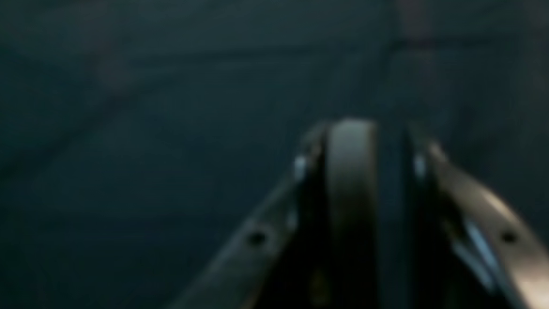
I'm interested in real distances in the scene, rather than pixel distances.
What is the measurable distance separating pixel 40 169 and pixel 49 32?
21.3 centimetres

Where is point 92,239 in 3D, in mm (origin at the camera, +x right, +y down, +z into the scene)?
(-110, 55, 349)

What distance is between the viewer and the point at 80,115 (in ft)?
1.493

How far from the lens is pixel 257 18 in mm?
534

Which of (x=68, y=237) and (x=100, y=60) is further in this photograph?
(x=100, y=60)

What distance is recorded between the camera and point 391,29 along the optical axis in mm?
476

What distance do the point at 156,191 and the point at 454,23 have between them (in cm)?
30.0

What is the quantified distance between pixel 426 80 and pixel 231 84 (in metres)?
0.164

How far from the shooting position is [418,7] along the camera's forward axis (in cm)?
49.6

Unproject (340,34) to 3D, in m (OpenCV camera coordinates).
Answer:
(0.064, -0.111, 0.488)

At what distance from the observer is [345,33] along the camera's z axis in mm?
489

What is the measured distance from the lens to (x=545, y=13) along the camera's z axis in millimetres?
452

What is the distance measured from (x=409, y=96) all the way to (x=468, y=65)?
0.214 feet

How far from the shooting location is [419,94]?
403 mm

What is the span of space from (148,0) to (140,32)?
6.9cm

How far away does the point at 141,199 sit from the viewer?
370mm

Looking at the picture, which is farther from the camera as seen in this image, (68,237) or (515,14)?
(515,14)

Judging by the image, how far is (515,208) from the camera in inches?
11.69

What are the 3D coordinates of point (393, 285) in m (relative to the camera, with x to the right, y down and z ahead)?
(0.064, 0.070, 0.265)

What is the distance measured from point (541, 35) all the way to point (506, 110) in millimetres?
113
